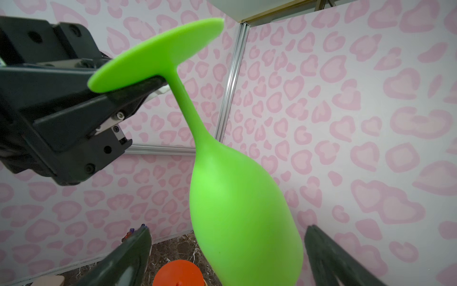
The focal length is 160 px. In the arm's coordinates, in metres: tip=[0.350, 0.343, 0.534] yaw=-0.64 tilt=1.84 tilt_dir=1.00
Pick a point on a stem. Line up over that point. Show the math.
Stem: pixel (200, 134)
Spot straight below the gripper: (225, 235)
Error right in the image ≈ -0.028 m
Error up in the image ≈ 0.017 m
Image right, in the arm's axes = (cos(yaw), sin(yaw)) = (cos(-0.64), sin(-0.64)) = (0.802, -0.597)
Image up, in the arm's axes = (-sin(yaw), cos(yaw)) = (0.597, 0.802)
Move = error right × image right + error up × image up = -0.028 × (0.802, -0.597) + 0.017 × (0.597, 0.802) = (-0.012, 0.030) m
Goal = tip + move = (0.350, 0.343) + (-0.012, 0.030) = (0.338, 0.373) m
Distance to move = √((-0.012)² + 0.030²) = 0.032 m
Lined up already (within 0.02 m)? 0.032 ≥ 0.02, so no
